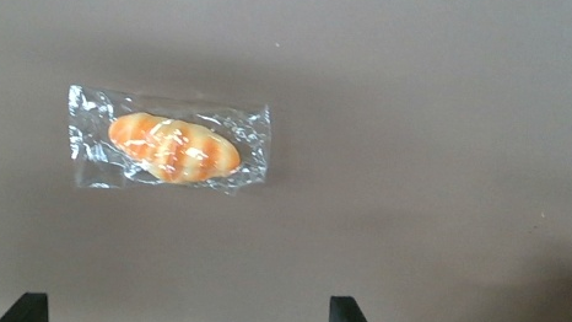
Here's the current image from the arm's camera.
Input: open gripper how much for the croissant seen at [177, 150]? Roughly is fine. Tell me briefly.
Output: 6 cm, roughly.
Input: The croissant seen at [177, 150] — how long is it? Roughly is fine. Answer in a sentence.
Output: It's about 13 cm long.
